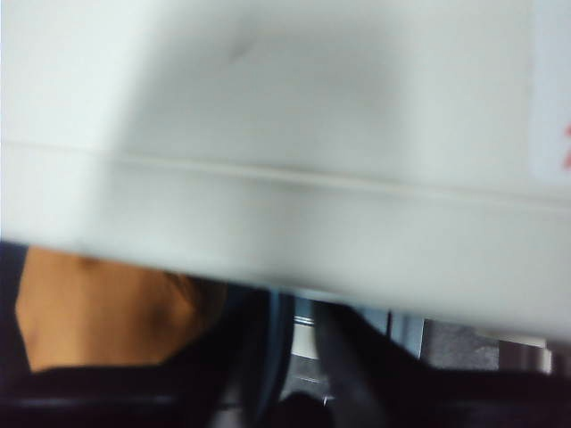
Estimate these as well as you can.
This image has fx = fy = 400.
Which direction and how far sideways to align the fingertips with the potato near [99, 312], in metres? 0.054 metres left.
